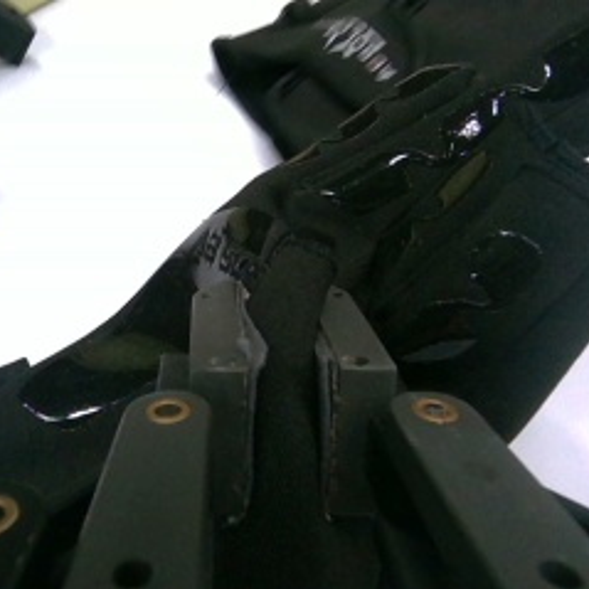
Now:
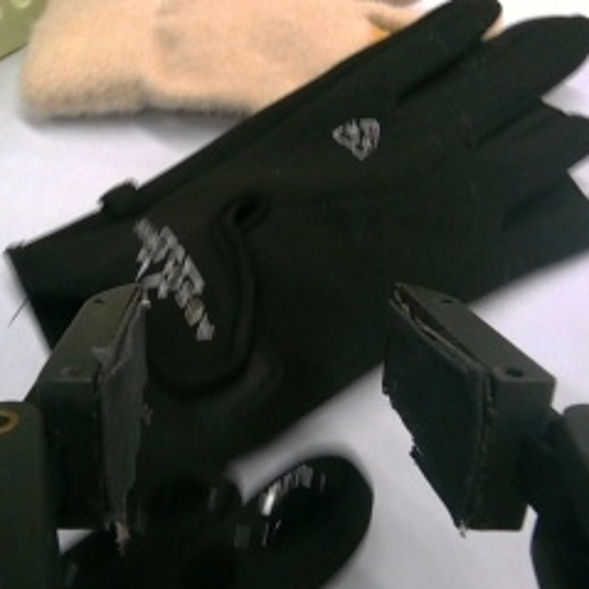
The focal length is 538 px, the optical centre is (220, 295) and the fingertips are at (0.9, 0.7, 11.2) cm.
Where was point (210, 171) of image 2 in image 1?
out of view
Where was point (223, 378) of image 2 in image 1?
[393, 97]
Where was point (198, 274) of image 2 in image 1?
[380, 37]
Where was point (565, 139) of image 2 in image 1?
out of view
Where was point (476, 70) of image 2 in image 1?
out of view
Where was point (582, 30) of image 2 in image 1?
out of view
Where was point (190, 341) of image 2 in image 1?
[369, 81]
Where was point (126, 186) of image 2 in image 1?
[302, 3]
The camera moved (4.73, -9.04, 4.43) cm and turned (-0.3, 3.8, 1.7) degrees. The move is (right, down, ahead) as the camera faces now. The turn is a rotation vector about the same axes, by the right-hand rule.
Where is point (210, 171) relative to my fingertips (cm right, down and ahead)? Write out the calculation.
In image 1: out of view, so can't triangulate
Estimated depth ≈ 17.6 cm
Right of the camera = (x - centre x) × depth / focal length = (210 - 220) × 17.6 / 538 = -0.3 cm
Down from the camera = (y - centre y) × depth / focal length = (171 - 295) × 17.6 / 538 = -4.1 cm
Offset = (right, down, depth) - fingertips = (-0.3, -4.1, 17.6) - (0.9, 0.7, 11.2) = (-1.2, -4.8, 6.4) cm
Between the fingers? no
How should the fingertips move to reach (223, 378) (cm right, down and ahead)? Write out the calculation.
In image 1: (393, 97)
Lens distortion: small
Without the rotation = (393, 97) rotated by (0.3, -3.8, -1.7) degrees = (349, 93)
Parallax in y = 93 - 378 = -285 px
Pixels from centre = 93 - 295 = -202 px
Depth = (focal length × move down - pixels from centre × move ahead) / parallax = (538 × (-9.04) - (-202) × 4.43) / (-285) = (-4863.52 - (-894.86)) / (-285) = -3968.66 / (-285) = 13.9 cm
Right of the camera = (x - centre x) × depth / focal length = (223 - 220) × 13.9 / 538 = 0.1 cm
Down from the camera = (y - centre y) × depth / focal length = (378 - 295) × 13.9 / 538 = 2.1 cm
Offset = (right, down, depth) - fingertips = (0.1, 2.1, 13.9) - (0.9, 0.7, 11.2) = (-0.8, 1.4, 2.7) cm
Between the fingers? no
